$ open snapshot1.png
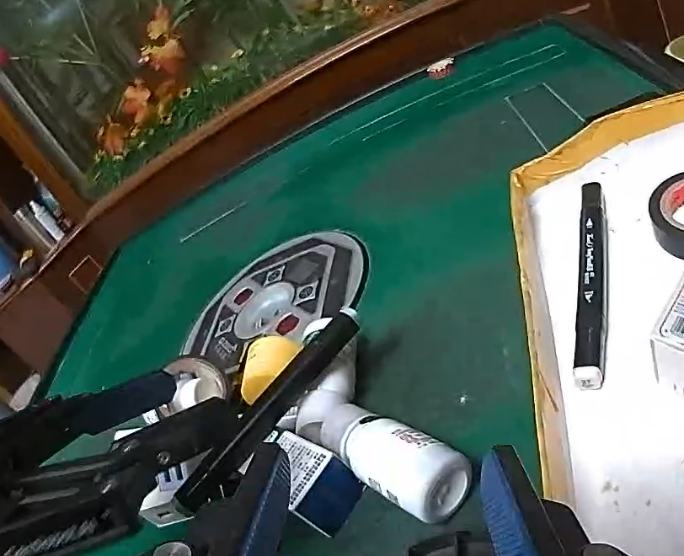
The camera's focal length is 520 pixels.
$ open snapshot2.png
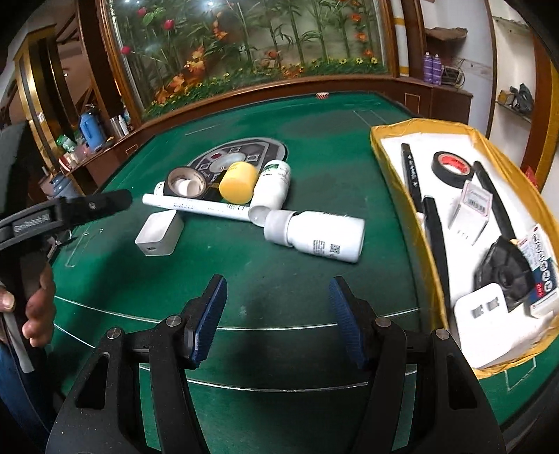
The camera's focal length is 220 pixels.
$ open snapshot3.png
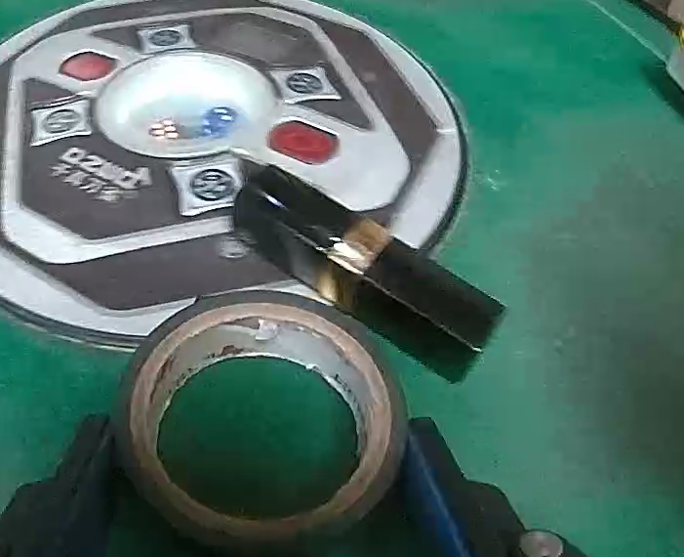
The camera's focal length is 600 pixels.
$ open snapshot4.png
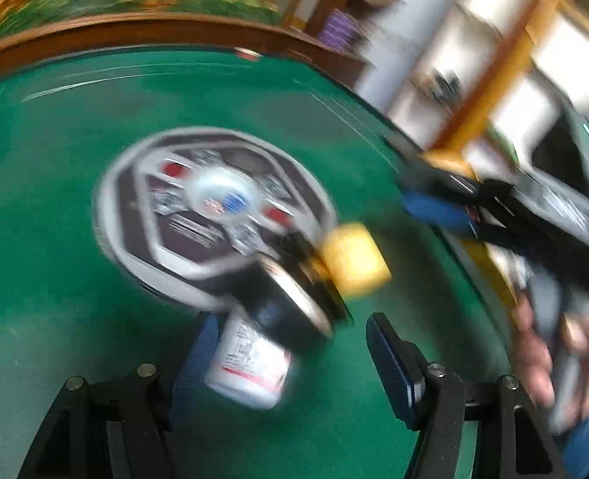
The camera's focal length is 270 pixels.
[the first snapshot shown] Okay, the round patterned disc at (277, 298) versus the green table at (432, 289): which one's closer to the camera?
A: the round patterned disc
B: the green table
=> B
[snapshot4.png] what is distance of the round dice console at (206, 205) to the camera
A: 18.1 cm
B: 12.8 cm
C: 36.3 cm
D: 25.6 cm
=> A
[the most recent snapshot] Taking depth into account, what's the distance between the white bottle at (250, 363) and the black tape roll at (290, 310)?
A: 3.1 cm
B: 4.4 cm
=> A
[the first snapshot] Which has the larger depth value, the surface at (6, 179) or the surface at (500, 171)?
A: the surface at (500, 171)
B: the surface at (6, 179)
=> B
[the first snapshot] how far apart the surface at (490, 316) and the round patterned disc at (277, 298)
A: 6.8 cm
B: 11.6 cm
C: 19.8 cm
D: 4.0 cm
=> C
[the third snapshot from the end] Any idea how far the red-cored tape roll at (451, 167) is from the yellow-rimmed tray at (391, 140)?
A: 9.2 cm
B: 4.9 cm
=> A
